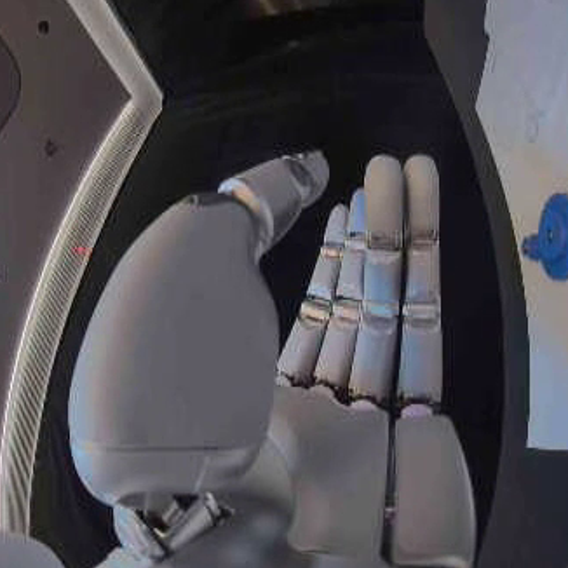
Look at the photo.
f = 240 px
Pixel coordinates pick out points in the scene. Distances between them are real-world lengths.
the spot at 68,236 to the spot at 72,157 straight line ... 42.5 centimeters
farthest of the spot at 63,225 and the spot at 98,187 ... The spot at 98,187
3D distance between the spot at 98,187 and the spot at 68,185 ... 20.0 centimeters
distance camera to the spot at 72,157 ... 101.2 centimeters
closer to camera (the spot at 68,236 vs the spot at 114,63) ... The spot at 68,236
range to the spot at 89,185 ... 109.6 centimeters
